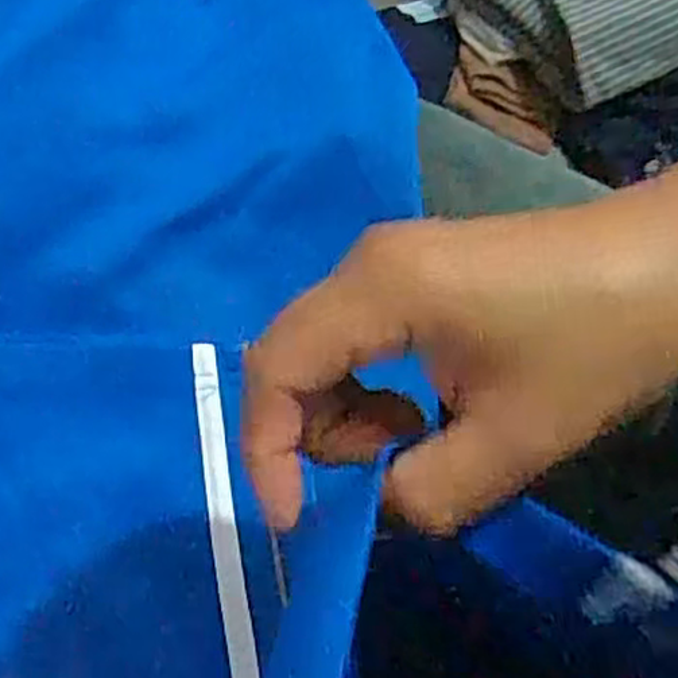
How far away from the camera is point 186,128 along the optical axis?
0.463 m

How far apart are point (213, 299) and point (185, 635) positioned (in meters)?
0.148

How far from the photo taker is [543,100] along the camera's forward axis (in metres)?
1.161

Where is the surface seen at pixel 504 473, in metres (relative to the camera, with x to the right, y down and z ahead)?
(0.039, 0.031, 0.241)

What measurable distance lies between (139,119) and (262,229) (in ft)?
0.295

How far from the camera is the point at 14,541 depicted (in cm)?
36.4

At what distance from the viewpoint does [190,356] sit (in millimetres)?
414

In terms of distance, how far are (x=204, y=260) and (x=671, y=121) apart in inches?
34.42

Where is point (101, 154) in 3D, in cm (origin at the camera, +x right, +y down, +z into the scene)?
(-12.2, -9.5, 43.7)

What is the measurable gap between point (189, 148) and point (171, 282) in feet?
0.255

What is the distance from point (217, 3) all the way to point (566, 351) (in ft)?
1.218

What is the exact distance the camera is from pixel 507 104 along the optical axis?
1.167 m

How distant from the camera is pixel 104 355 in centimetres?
40.4

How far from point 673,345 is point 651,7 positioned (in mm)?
1047

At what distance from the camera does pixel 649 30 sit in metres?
1.151

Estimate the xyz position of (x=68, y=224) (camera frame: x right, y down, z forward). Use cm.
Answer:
(-13.3, -5.6, 42.0)

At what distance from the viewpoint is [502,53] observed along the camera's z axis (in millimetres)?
1186

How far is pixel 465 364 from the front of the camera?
0.239 metres
